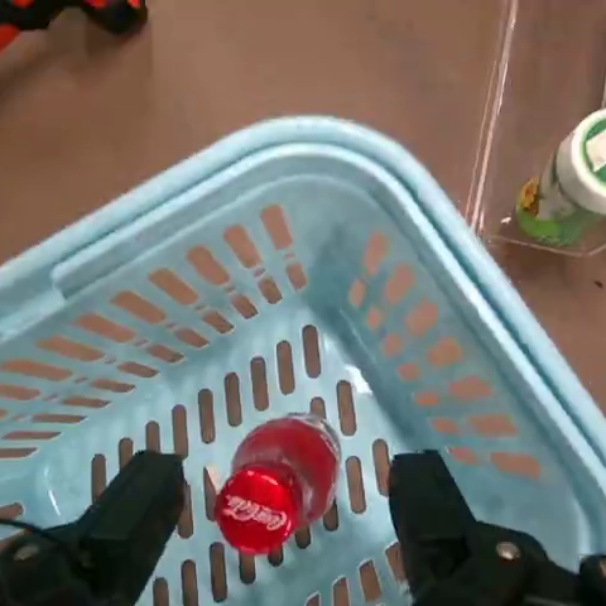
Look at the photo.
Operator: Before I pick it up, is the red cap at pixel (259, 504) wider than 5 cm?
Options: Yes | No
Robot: No
